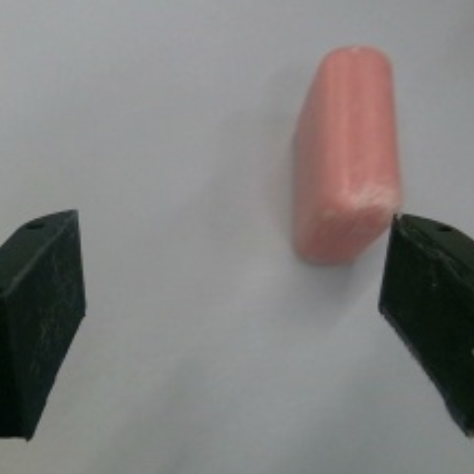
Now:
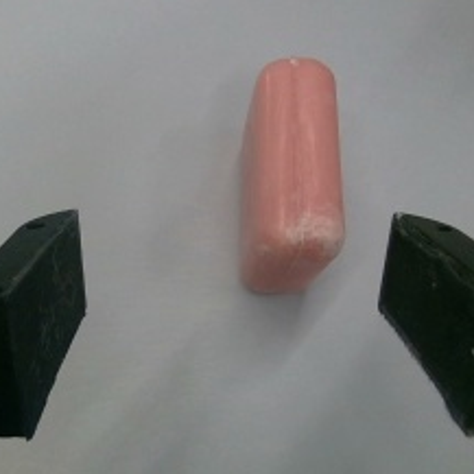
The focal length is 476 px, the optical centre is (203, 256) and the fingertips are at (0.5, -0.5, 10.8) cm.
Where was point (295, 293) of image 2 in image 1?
[345, 264]
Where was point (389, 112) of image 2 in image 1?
[434, 104]
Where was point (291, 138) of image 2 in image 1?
[353, 117]
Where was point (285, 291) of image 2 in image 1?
[335, 262]
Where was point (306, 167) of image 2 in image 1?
[368, 142]
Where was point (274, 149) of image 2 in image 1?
[338, 126]
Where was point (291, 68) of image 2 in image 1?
[352, 56]
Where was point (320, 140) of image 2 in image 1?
[379, 119]
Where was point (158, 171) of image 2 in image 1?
[216, 151]
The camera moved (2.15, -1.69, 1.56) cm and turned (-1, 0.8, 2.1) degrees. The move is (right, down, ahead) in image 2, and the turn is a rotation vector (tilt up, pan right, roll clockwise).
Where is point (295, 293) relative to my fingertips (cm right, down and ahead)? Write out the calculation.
Match in image 1: (345, 264)
Lens distortion: small
Corrected for the turn = (345, 264) rotated by (1, -0.8, -2.1) degrees = (338, 251)
Disparity in x = 338 − 295 = 43 px
Pixels from centre = 338 − 203 = 135 px
Depth = (focal length × move right − pixels from centre × move ahead) ÷ disparity = (476 × 2.15 − 135 × 1.56) ÷ 43 = (1023.4 − 210.6) ÷ 43 = 812.8 ÷ 43 = 18.9 cm
Right of the camera = (x − centre x) × depth ÷ focal length = (295 − 203) × 18.9 ÷ 476 = 3.7 cm
Down from the camera = (y − centre y) × depth ÷ focal length = (293 − 256) × 18.9 ÷ 476 = 1.5 cm
Offset = (right, down, depth) − fingertips = (3.7, 1.5, 18.9) − (0.5, -0.5, 10.8) = (3.2, 2.0, 8.1) cm
Would the fingertips close on that exact spot? no
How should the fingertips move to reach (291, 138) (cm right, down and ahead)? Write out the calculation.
Match in image 1: (353, 117)
Lens distortion: small
Corrected for the turn = (353, 117) rotated by (1, -0.8, -2.1) degrees = (341, 103)
Disparity in x = 341 − 291 = 50 px
Pixels from centre = 341 − 203 = 138 px
Depth = (focal length × move right − pixels from centre × move ahead) ÷ disparity = (476 × 2.15 − 138 × 1.56) ÷ 50 = (1023.4 − 215.28) ÷ 50 = 808.12 ÷ 50 = 16.2 cm
Right of the camera = (x − centre x) × depth ÷ focal length = (291 − 203) × 16.2 ÷ 476 = 3.0 cm
Down from the camera = (y − centre y) × depth ÷ focal length = (138 − 256) × 16.2 ÷ 476 = -4.0 cm
Offset = (right, down, depth) − fingertips = (3.0, -4.0, 16.2) − (0.5, -0.5, 10.8) = (2.5, -3.5, 5.4) cm
Would the fingertips close on that exact spot? no
